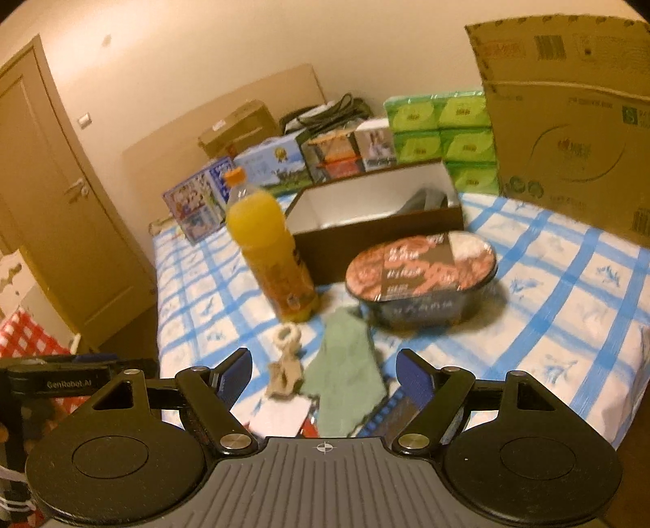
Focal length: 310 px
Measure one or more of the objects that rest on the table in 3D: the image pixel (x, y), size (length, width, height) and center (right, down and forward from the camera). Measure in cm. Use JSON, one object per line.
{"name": "green cloth", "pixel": [345, 375], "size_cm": [13.7, 11.0, 6.6], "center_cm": [2.1, 13.8, 36.0]}
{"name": "oval food container", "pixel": [416, 281], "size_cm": [20.6, 12.1, 8.5], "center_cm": [14.3, 3.1, 42.1]}
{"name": "beige toy", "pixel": [284, 374], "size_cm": [14.4, 5.2, 3.9], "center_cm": [-6.0, 13.6, 44.0]}

